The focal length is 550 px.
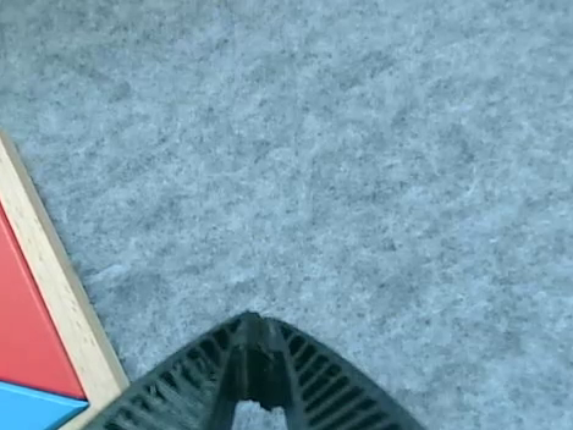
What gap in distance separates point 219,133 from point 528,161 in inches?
3.89

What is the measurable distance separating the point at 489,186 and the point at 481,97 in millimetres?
30

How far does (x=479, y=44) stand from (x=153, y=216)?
4.73 inches

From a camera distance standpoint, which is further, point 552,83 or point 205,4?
point 205,4

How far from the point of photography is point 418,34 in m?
0.18

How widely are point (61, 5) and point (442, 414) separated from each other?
8.37 inches

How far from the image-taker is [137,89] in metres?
0.21

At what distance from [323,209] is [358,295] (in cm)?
2.9

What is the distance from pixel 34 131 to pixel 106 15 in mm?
55

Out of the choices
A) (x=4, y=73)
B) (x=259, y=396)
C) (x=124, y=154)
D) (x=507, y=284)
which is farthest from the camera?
(x=4, y=73)

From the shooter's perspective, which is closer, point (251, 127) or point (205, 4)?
point (251, 127)

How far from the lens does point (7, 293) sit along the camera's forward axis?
0.576 feet

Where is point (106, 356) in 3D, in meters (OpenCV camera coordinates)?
(-0.053, 0.042, 0.164)

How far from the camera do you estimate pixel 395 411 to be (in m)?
0.09

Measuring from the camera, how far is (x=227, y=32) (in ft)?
0.67

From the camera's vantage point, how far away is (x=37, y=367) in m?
0.16

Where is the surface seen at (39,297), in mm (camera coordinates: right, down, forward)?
(-77, 26, 173)

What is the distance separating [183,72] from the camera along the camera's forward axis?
0.20m

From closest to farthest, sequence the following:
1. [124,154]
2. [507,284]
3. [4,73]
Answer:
[507,284], [124,154], [4,73]

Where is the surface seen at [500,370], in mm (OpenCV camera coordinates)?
(56, 41, 142)

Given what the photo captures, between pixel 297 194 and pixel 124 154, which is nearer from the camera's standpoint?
pixel 297 194

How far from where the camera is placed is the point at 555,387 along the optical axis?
13.7 cm

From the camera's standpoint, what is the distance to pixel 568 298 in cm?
14.4
